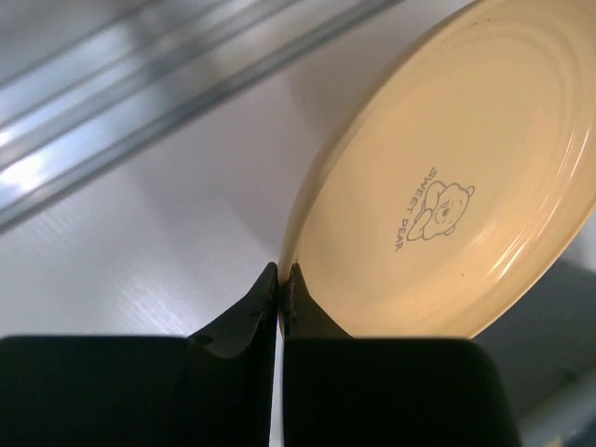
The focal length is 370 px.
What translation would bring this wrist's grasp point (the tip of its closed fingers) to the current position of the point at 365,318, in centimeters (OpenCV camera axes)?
(4.2, 3.2, 4.6)

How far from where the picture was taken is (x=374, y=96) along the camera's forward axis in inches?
4.36

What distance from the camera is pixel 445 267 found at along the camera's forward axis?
0.213m

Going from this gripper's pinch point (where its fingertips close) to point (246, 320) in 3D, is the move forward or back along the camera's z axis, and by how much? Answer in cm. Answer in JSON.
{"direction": "back", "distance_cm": 6.3}

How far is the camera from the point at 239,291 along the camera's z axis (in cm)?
28.5

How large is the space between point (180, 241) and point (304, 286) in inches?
6.40

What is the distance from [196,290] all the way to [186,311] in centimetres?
2.1

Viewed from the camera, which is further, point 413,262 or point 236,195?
point 236,195

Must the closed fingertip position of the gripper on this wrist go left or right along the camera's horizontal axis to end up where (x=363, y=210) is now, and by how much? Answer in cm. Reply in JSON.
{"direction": "right", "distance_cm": 3.4}

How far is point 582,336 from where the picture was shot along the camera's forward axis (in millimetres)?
278

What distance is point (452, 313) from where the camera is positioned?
0.221 m

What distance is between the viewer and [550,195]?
0.207 metres

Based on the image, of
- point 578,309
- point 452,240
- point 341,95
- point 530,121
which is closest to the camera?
point 530,121

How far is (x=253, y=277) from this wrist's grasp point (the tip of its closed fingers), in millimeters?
139

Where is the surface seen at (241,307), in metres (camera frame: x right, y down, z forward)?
(-0.015, 0.021, 0.096)

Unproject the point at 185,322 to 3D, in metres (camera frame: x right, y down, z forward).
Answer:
(-0.087, 0.074, 0.284)

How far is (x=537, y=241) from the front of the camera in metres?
0.216

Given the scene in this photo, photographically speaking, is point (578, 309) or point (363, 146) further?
point (578, 309)

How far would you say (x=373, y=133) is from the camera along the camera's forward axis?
134 millimetres

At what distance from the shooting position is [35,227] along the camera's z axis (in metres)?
0.223

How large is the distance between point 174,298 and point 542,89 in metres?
0.257

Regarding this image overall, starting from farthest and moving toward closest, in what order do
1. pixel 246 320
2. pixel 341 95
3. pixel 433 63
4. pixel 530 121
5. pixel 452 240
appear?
1. pixel 341 95
2. pixel 452 240
3. pixel 530 121
4. pixel 433 63
5. pixel 246 320

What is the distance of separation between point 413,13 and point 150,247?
0.232 metres

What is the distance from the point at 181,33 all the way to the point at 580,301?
0.357 meters

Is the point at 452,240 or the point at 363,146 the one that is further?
the point at 452,240

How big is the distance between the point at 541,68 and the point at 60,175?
256 mm

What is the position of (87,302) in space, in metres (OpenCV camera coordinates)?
(-0.147, 0.053, 0.253)
